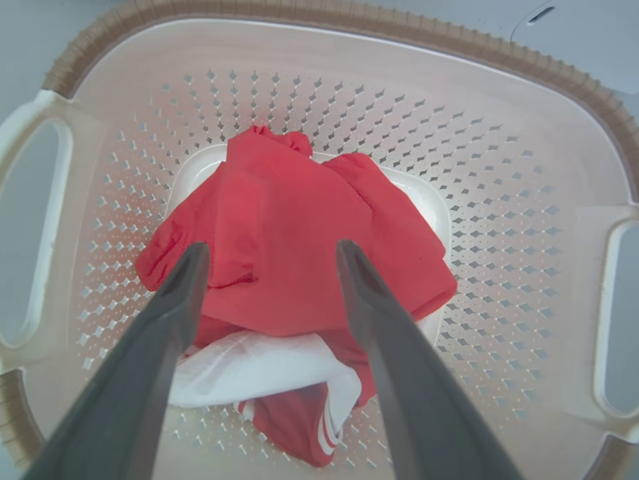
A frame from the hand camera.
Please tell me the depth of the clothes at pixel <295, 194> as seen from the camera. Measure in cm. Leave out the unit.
19.3

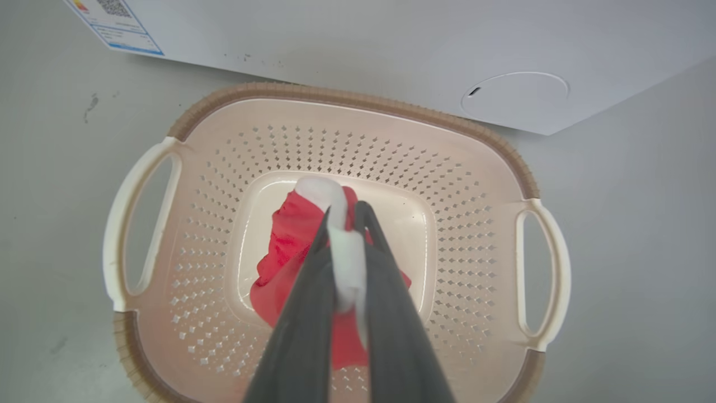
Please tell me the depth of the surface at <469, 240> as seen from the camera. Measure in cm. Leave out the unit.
29.7

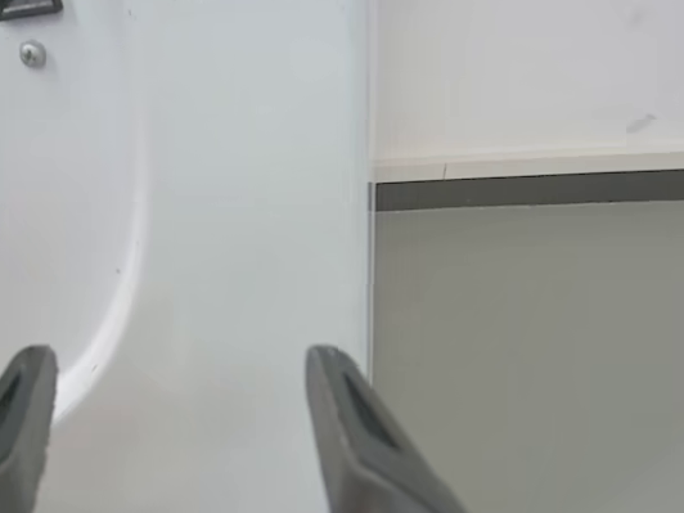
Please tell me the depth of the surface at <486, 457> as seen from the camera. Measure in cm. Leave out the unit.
61.4

